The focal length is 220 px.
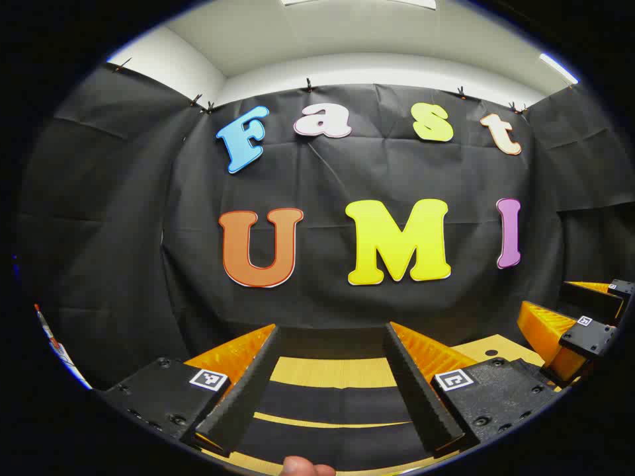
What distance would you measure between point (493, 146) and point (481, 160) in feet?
0.445

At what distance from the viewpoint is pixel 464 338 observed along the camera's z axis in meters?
0.561

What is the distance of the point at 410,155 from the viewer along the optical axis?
0.646 m

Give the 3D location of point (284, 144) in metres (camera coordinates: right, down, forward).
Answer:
(-0.126, -0.384, 0.696)

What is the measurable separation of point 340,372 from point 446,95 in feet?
4.358

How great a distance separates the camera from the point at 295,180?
687mm

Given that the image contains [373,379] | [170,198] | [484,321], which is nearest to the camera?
[373,379]

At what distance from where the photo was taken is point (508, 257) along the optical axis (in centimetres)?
53.3

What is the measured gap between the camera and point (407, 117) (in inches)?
25.75

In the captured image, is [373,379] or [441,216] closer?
[373,379]

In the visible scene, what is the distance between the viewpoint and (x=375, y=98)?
0.684m

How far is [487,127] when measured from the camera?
22.26 inches

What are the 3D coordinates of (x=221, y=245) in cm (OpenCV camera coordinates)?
(-33.7, 2.9, 69.1)

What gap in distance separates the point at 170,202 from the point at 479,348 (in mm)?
1260

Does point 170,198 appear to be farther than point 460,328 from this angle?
Yes

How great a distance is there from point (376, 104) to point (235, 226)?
771mm

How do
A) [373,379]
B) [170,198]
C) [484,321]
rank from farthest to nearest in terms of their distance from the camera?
[170,198] → [484,321] → [373,379]

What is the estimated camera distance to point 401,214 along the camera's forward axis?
62.7 centimetres

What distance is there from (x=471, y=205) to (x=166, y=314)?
1.204 m

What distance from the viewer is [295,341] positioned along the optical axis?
63.5cm

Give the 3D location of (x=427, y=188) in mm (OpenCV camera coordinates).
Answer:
(363, -189, 619)

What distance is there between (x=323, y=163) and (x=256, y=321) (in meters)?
0.649
